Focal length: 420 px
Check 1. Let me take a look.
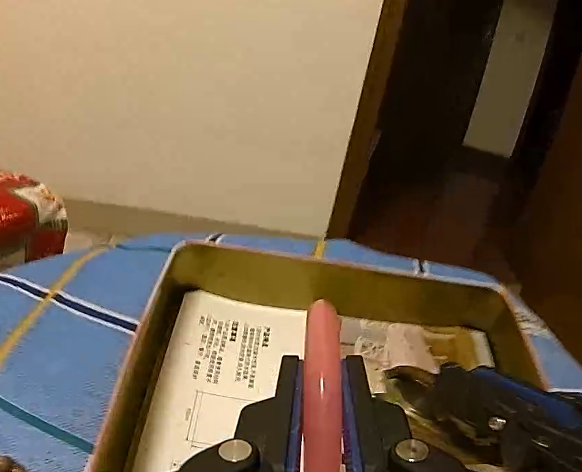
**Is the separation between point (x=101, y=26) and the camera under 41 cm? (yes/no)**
No

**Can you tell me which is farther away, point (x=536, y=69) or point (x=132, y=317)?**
Point (x=536, y=69)

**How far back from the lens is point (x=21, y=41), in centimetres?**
101.2 cm

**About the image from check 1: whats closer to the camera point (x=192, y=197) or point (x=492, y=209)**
Point (x=192, y=197)

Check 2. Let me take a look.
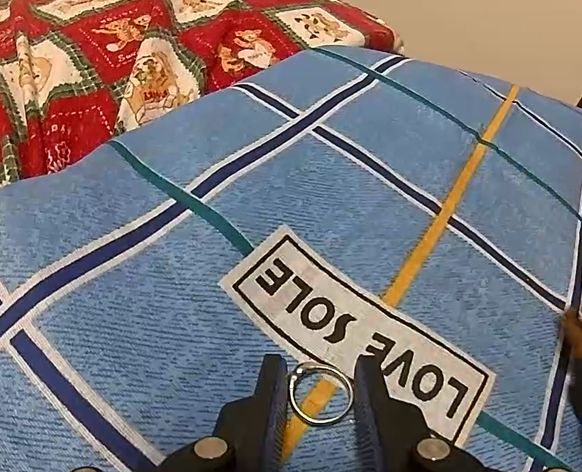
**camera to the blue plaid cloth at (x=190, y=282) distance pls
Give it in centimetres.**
12.4 cm

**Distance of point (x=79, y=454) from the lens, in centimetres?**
8.2 cm

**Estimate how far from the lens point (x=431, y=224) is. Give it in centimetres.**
17.5 cm

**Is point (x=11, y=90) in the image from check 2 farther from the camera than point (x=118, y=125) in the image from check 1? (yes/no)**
No

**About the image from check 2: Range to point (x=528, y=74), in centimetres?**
106.0 cm

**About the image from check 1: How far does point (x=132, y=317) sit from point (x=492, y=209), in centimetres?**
236.2 cm

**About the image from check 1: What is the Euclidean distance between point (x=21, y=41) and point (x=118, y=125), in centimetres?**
45.3 cm

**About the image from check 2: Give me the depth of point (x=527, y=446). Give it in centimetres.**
11.4 cm

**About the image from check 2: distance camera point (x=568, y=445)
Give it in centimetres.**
11.4 cm

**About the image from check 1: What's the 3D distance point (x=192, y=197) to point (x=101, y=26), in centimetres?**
61.2 cm

